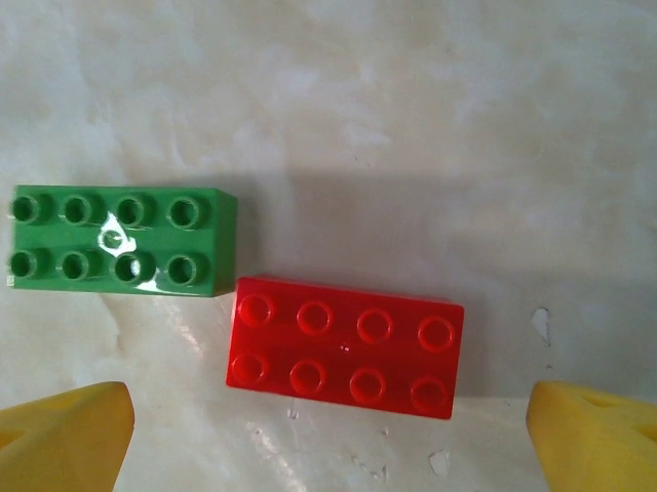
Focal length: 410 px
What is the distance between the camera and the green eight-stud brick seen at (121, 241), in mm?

118 mm

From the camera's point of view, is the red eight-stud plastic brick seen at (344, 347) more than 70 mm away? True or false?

true

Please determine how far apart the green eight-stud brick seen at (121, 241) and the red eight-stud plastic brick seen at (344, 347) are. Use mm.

72 mm

